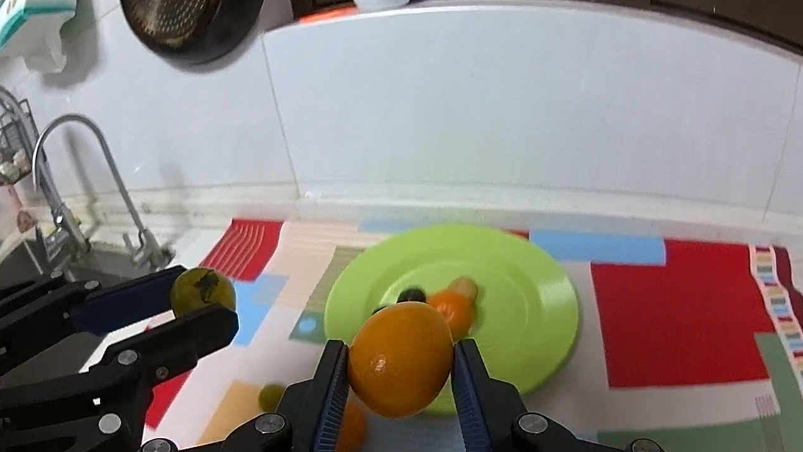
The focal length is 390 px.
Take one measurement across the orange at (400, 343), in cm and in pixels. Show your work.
Actual size ≈ 3.5 cm
Opposite edges: (400, 303), (400, 417)
Size in pixels = 417 - 303 = 114 px
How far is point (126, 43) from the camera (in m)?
0.37
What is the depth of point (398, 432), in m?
0.25
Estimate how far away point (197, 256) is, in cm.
46.5
